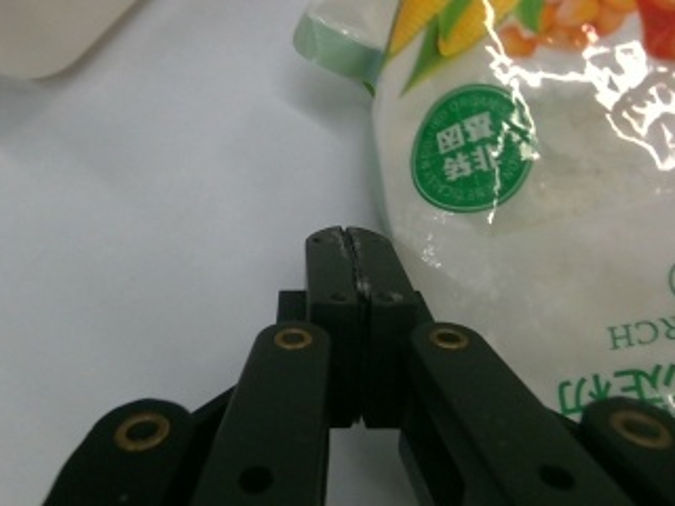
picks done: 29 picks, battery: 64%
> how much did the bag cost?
i can't tell what it cost from a photo.
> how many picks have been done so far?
29 picks
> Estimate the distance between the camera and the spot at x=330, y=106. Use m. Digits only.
0.147
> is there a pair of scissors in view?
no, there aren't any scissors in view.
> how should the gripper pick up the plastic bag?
grip a fold of the plastic gently and lift slowly so it doesn't tear.
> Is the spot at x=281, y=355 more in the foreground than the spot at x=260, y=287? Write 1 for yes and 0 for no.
1
